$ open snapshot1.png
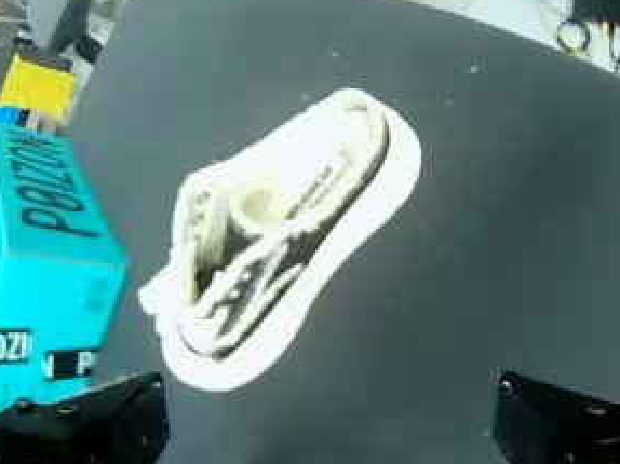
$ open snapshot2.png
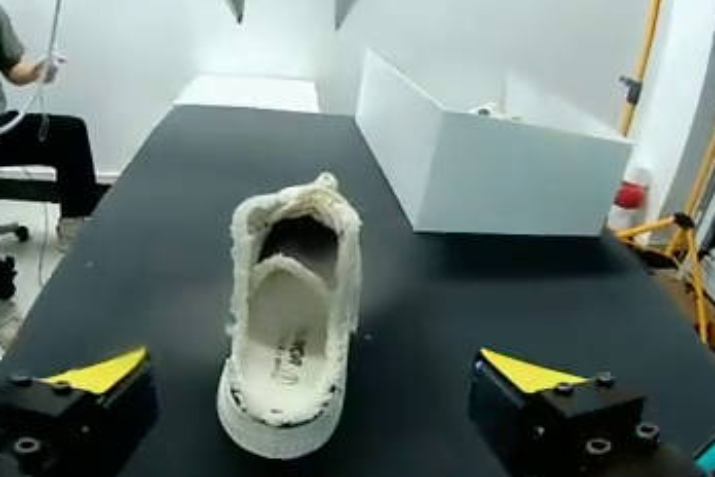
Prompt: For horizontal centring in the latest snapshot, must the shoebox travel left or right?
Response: Left.

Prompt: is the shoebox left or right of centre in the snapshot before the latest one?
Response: Left.

